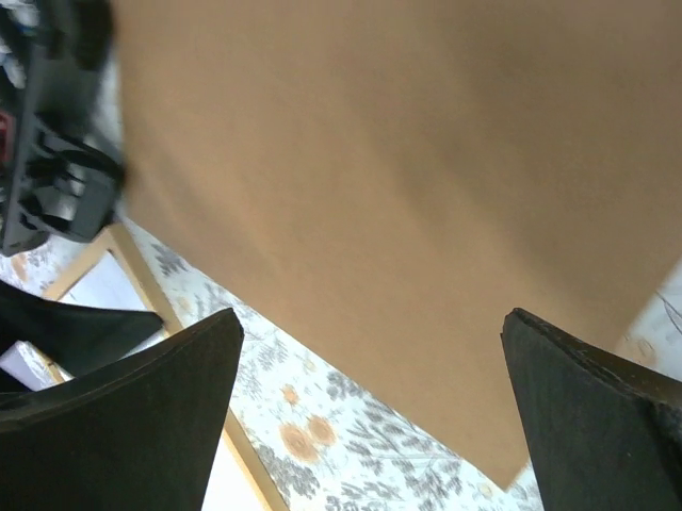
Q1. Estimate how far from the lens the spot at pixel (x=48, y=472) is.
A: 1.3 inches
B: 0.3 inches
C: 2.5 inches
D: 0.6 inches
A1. C: 2.5 inches

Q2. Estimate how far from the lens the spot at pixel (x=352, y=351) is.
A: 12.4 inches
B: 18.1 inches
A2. A: 12.4 inches

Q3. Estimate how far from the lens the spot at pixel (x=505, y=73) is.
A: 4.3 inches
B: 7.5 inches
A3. B: 7.5 inches

